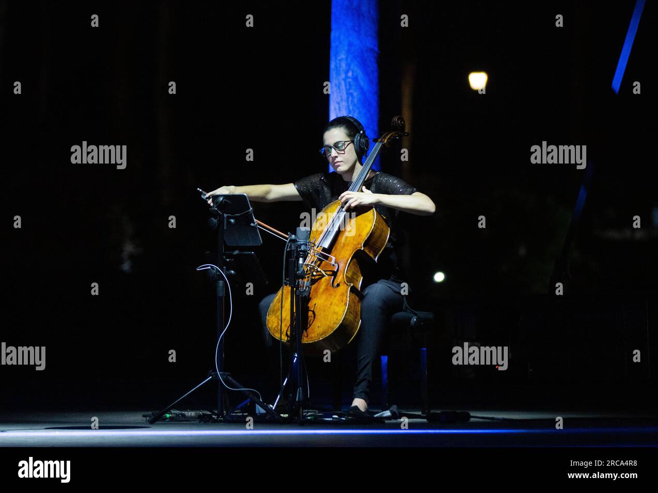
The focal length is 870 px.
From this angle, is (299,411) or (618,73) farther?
(618,73)

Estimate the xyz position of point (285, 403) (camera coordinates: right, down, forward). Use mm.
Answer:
(-194, 700, 3886)

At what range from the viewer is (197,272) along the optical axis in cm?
776

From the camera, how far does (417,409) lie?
4.33m

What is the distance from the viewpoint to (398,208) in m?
3.81

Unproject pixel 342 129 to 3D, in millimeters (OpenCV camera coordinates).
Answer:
(66, -552, 4094)

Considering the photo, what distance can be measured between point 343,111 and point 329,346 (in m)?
1.89

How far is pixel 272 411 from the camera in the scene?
3478 mm

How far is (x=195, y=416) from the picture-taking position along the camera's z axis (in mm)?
3650

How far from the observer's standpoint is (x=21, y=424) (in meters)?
3.42

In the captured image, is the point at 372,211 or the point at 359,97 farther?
the point at 359,97

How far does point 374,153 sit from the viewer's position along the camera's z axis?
12.7 ft

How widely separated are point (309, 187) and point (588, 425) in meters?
1.77

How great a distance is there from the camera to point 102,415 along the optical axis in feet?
12.7

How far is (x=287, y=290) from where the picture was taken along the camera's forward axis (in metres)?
3.78

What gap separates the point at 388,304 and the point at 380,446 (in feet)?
4.28

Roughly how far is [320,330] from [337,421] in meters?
0.38

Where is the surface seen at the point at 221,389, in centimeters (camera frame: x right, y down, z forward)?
(-44, 58, 356)

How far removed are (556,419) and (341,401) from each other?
1.08 metres

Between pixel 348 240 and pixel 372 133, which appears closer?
pixel 348 240
